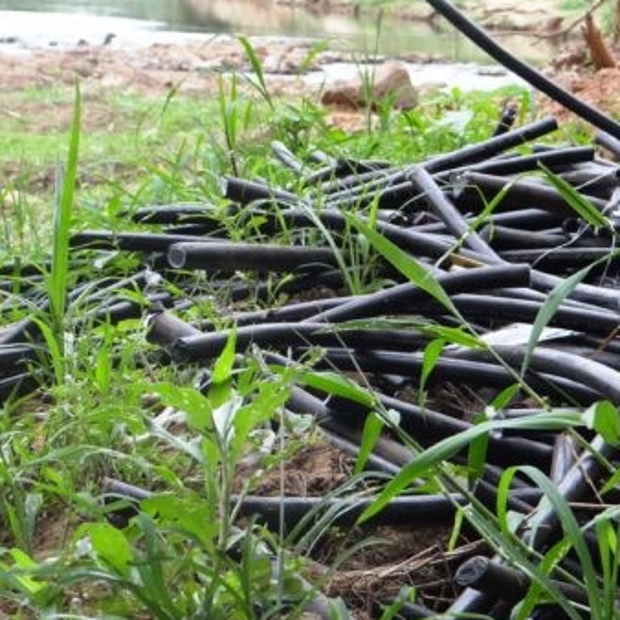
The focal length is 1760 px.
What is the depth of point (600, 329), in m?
1.806
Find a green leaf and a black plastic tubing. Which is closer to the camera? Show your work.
Green leaf: pixel (65, 219), depth ≈ 187.8 cm
Black plastic tubing: pixel (567, 96), depth ≈ 235.0 cm
Compare the depths: 187.8 < 235.0
Answer: green leaf
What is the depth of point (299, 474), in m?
1.741
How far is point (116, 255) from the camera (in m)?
2.191
